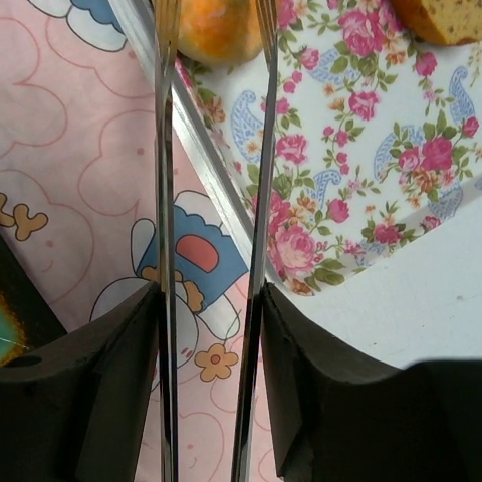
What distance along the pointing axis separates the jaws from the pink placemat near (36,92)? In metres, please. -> 0.107 m.
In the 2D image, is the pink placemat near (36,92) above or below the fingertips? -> Above.
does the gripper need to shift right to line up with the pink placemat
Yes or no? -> No.
